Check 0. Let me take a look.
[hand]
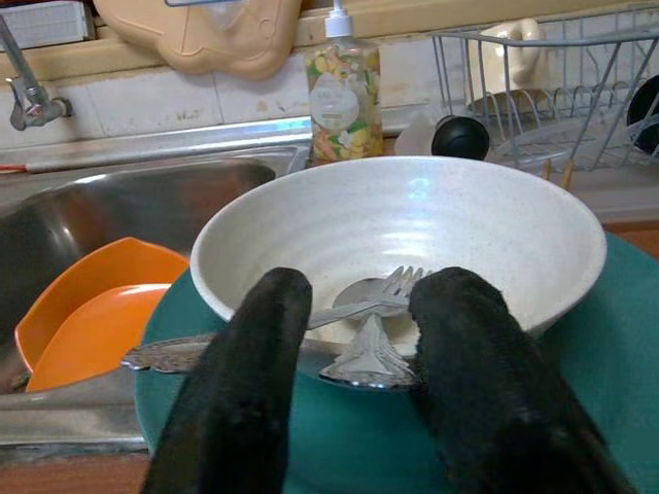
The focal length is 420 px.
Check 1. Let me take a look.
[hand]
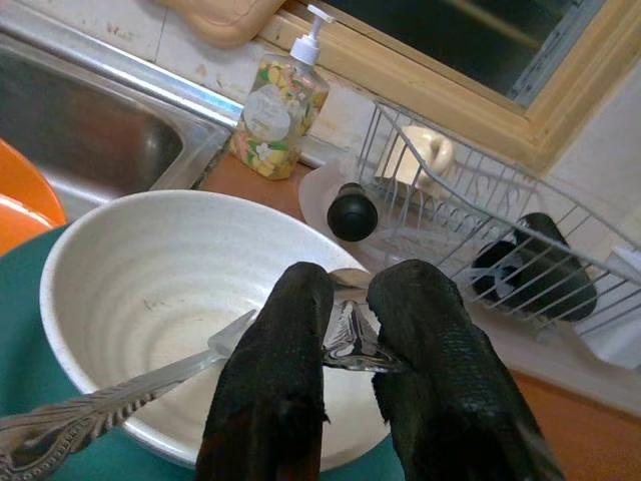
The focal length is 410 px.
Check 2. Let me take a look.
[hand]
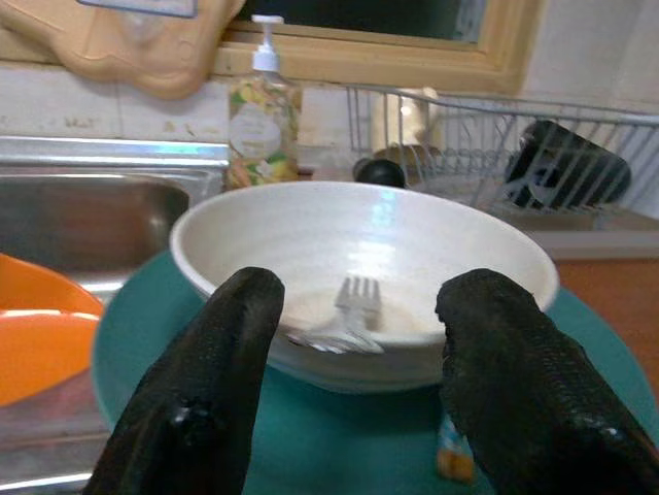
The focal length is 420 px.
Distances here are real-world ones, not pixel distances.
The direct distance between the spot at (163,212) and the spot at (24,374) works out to 20 cm.
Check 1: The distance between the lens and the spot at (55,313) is 13 cm.
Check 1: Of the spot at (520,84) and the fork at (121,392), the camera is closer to the fork at (121,392).
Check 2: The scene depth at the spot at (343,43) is 59 cm.
